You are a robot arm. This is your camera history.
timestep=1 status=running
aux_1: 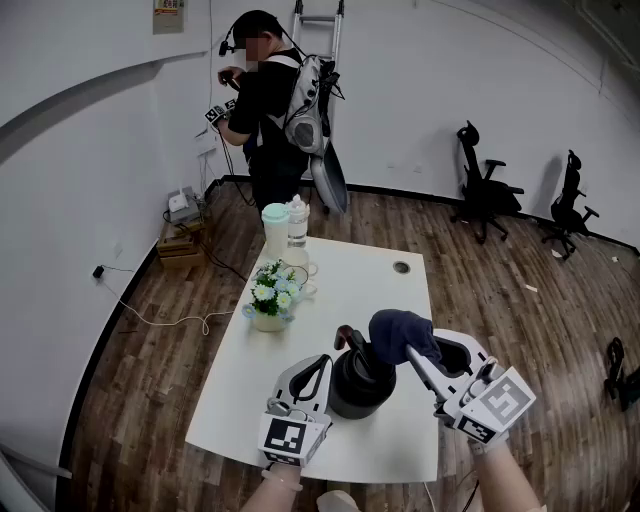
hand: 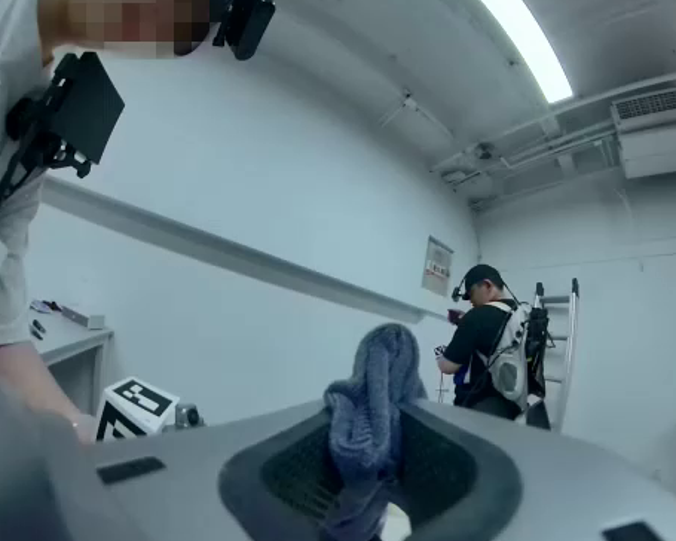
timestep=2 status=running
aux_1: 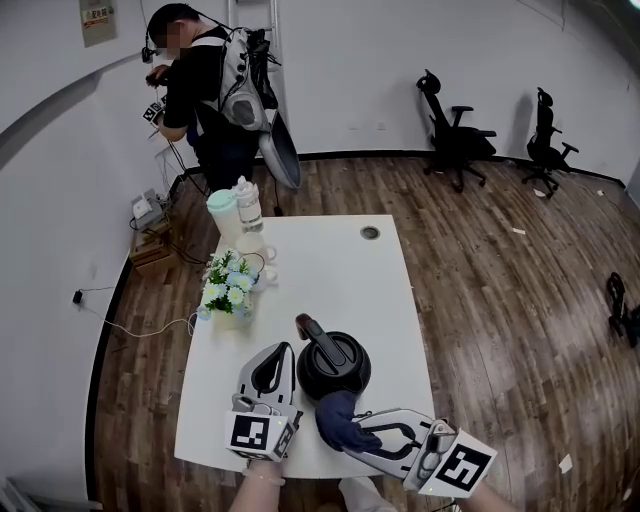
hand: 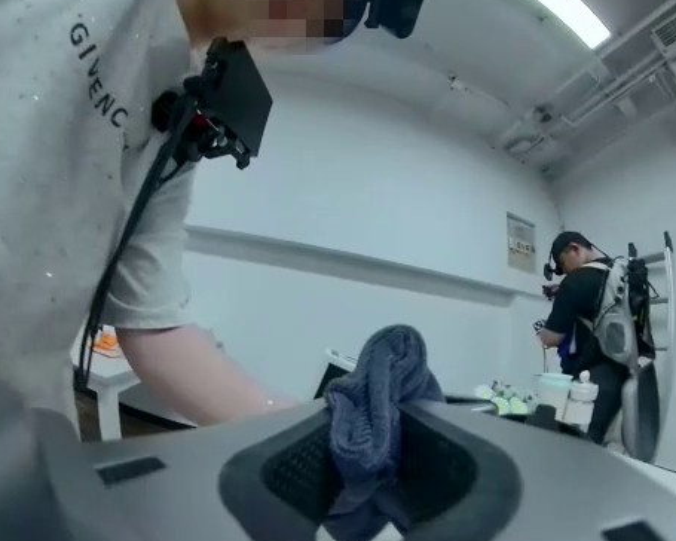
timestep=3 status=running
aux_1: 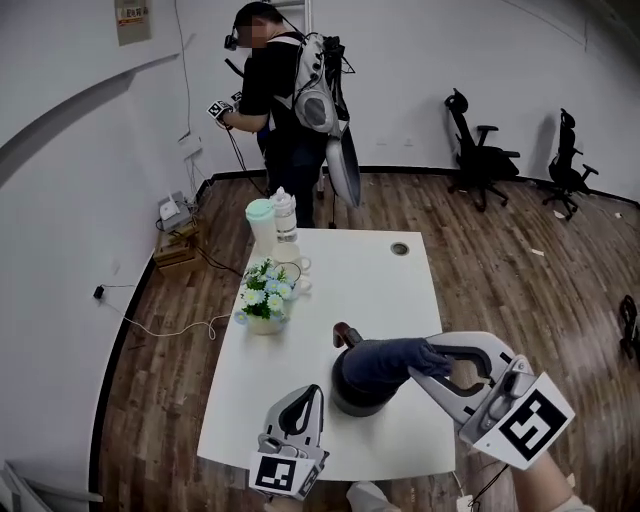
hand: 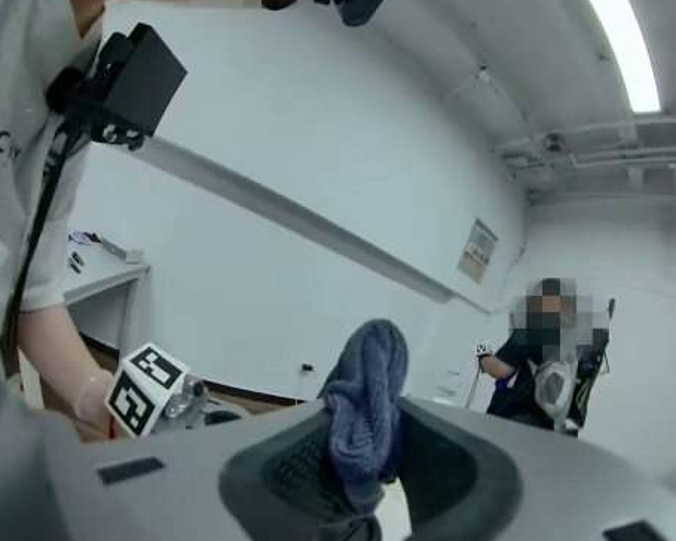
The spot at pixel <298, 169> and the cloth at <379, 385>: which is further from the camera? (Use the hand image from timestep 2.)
the spot at pixel <298, 169>
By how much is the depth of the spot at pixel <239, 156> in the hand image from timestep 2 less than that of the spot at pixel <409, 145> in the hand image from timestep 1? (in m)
2.0 metres
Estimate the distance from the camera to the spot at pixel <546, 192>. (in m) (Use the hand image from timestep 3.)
about 2.0 metres
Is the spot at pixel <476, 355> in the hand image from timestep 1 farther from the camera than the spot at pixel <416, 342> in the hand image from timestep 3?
no
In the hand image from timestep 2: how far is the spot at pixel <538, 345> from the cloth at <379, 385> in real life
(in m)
about 2.6 metres
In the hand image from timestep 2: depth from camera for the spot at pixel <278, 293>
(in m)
about 1.6 metres
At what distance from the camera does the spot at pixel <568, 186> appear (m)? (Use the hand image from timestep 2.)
about 1.8 metres
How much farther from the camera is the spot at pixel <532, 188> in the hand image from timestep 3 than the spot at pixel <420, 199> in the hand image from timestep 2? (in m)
0.4 metres
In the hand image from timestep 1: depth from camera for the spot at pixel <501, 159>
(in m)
about 1.8 metres
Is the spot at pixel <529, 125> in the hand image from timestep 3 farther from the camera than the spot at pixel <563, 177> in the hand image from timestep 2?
no
